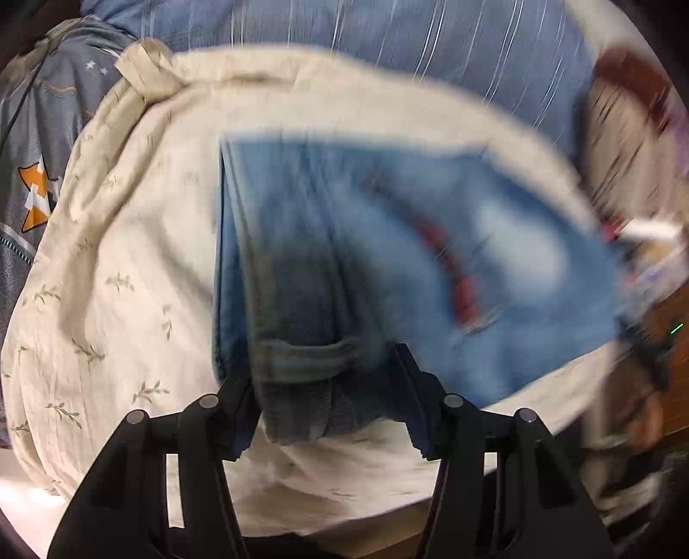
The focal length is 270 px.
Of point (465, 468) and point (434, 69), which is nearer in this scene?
point (465, 468)

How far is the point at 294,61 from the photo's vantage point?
26.7 cm

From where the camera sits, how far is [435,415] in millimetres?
71

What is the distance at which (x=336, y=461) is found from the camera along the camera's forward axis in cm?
13.7

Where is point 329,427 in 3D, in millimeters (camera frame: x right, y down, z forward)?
(-2, 62, 104)

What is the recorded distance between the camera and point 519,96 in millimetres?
330

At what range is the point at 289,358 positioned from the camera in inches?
4.01

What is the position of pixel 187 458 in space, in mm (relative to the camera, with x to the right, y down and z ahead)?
(-37, 44, 48)

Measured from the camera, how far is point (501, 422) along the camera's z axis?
0.219 ft

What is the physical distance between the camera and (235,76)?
25.2cm

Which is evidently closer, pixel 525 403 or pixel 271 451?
pixel 271 451

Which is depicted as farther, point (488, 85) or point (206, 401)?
point (488, 85)

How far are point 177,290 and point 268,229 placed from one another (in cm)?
7.5

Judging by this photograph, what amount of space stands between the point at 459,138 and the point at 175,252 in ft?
1.124

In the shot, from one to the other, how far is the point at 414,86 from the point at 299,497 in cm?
50.5

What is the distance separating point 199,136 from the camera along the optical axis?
20.4cm

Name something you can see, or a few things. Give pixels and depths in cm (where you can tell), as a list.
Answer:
- folded blue jeans (387, 257)
- cream leaf-print cloth (120, 301): 13.3 cm
- blue striped duvet (387, 51)
- orange star (34, 201)

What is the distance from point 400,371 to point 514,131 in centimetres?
49.9
